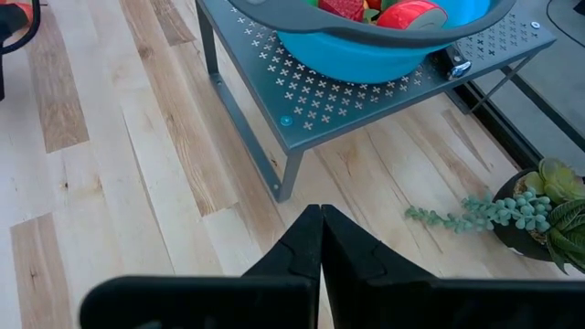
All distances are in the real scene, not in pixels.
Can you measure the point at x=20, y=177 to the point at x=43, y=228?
7.0 centimeters
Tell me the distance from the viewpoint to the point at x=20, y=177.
32.6 centimeters
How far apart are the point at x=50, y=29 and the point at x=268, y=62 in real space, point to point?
38.4 centimeters
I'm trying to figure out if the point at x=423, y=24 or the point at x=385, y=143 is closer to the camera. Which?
The point at x=423, y=24
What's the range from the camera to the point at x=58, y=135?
35.3 centimeters
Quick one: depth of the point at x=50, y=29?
42.4 centimeters
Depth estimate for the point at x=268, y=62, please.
25.6 centimeters
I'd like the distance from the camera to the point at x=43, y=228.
30.6 centimeters
